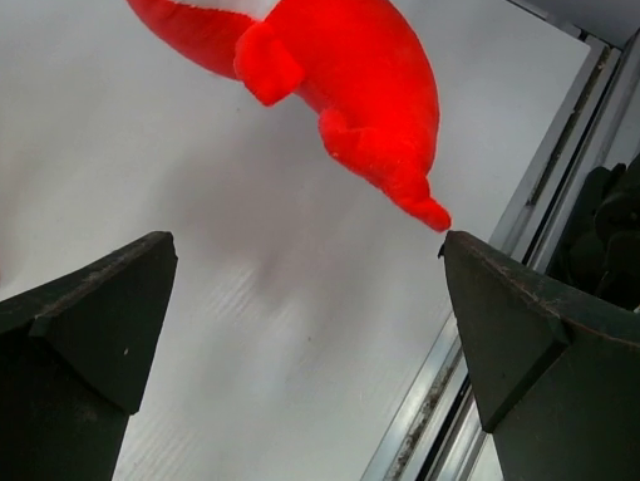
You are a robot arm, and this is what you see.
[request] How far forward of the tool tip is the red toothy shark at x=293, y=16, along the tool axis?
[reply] I'd say 4.2 in.
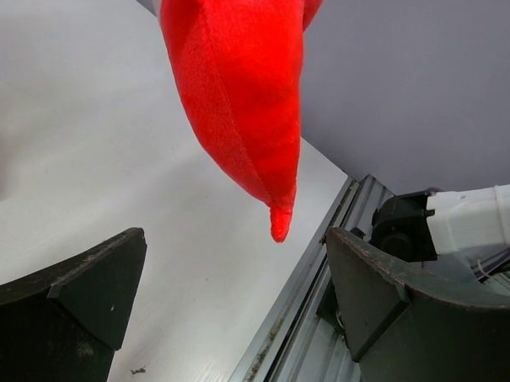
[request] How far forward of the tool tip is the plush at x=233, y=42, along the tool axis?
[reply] I'd say 2.2 in.
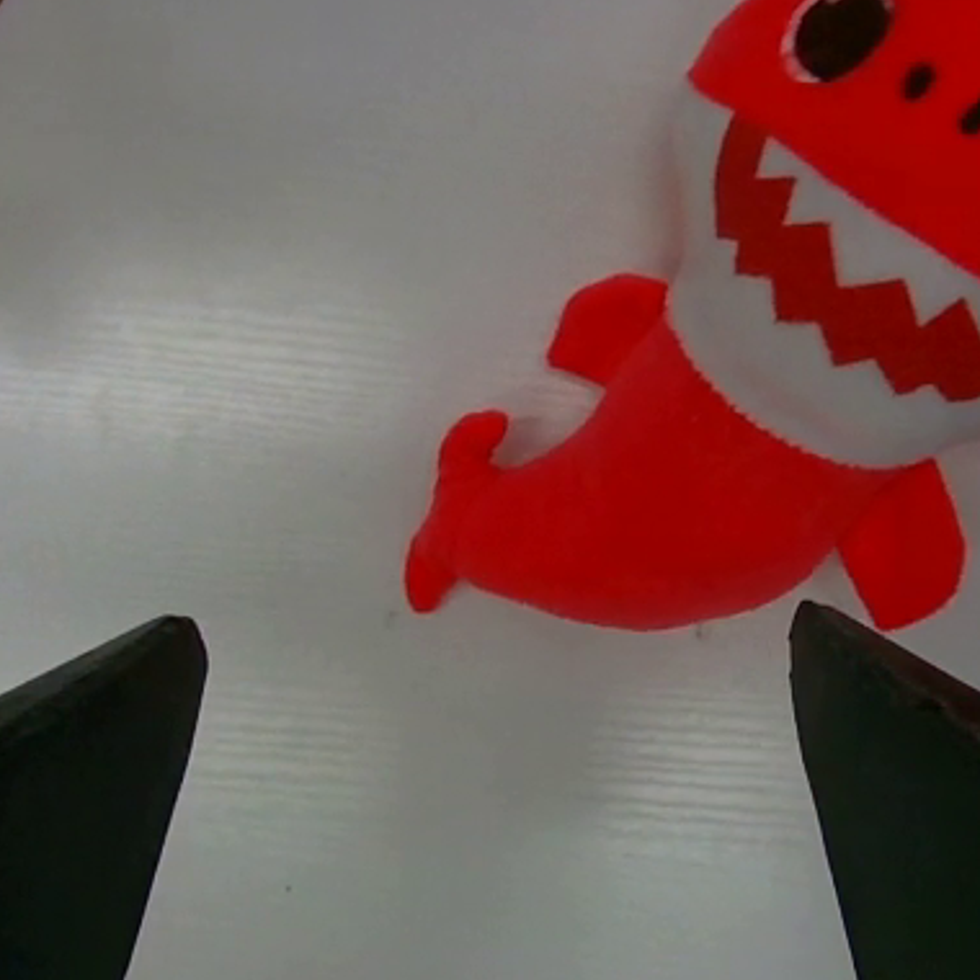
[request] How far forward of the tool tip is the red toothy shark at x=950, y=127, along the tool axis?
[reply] I'd say 3.7 in.
